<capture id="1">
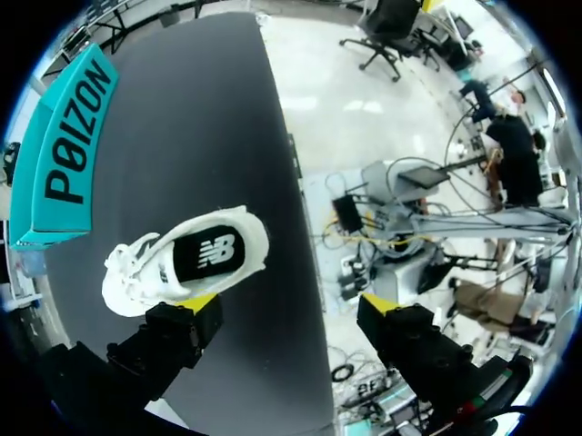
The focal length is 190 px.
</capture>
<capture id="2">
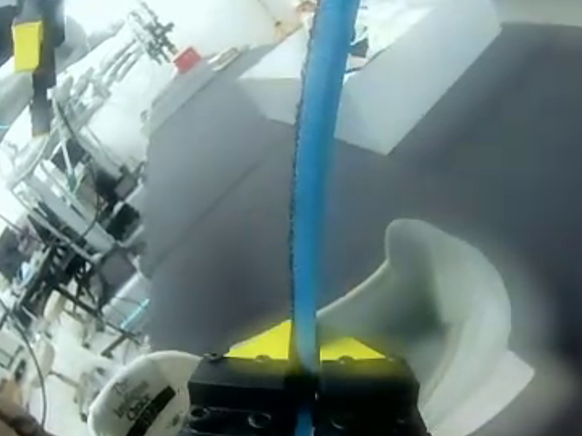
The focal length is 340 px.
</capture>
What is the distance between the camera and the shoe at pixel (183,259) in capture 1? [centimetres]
21.9

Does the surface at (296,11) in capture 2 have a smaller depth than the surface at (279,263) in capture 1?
no

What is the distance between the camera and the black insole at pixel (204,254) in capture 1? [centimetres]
22.4

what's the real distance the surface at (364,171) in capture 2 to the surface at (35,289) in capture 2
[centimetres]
206.1

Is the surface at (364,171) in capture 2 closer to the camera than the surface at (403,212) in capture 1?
yes

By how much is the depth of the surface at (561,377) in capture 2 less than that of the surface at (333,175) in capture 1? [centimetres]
88.1

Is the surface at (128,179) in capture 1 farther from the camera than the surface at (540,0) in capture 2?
no

